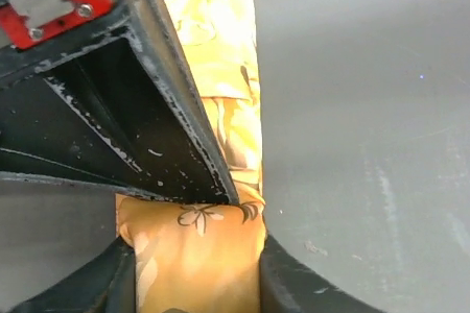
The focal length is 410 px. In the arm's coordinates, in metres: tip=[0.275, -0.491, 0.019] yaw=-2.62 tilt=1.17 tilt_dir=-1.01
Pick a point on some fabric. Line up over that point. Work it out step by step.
Fabric: at (197, 250)
Where the gripper would land: (198, 231)
Gap right in the picture ≈ 0.003 m
Gap up in the picture ≈ -0.011 m
Picture right, in the arm's axes = (cos(yaw), sin(yaw)) = (cos(-2.62), sin(-2.62)) = (-0.867, -0.498)
Picture up, in the arm's axes = (-sin(yaw), cos(yaw)) = (0.498, -0.867)
Move = gap right × picture right + gap up × picture up = 0.003 × (-0.867, -0.498) + (-0.011) × (0.498, -0.867) = (-0.008, 0.008) m
New position = tip + move = (0.275, -0.491) + (-0.008, 0.008) = (0.267, -0.483) m
Distance to move = √((-0.008)² + 0.008²) = 0.011 m
Lined up to begin with (within 0.02 m)? 0.011 < 0.02, so yes
